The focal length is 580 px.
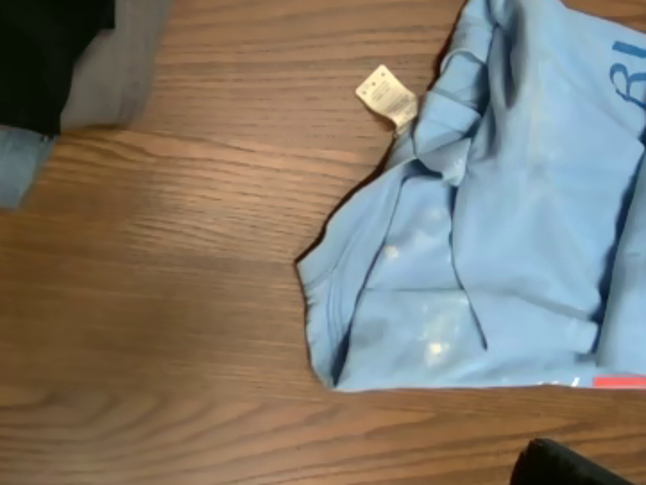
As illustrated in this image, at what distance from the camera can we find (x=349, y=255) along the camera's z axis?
380mm

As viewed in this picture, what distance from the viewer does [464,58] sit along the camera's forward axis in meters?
0.38

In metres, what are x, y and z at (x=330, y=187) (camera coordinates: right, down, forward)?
(0.003, -0.035, 0.374)

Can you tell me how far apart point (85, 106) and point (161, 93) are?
2.83 inches

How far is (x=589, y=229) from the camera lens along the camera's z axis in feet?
1.38

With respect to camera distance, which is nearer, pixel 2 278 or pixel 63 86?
pixel 63 86

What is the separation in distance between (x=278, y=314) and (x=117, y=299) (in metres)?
0.10

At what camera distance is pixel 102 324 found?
1.125 feet

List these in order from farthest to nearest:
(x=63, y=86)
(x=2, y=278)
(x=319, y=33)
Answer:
(x=319, y=33) > (x=2, y=278) > (x=63, y=86)

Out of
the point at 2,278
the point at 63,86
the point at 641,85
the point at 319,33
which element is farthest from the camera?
the point at 641,85

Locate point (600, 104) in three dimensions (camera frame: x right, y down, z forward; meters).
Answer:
(0.182, -0.091, 0.415)

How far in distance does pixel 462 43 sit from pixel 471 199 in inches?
3.86

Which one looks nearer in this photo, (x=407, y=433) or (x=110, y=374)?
(x=110, y=374)

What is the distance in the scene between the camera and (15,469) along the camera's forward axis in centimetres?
33.4

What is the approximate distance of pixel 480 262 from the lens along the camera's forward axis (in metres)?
0.40

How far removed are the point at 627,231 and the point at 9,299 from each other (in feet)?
1.31

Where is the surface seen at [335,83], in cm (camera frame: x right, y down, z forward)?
(0.6, -10.0, 37.0)

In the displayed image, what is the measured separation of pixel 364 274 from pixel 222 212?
0.10m

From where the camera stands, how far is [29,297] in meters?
0.33

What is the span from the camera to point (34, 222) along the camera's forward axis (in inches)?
12.95

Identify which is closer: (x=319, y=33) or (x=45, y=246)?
(x=45, y=246)

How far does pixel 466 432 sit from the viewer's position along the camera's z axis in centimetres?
40.9

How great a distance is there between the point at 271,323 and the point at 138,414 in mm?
101
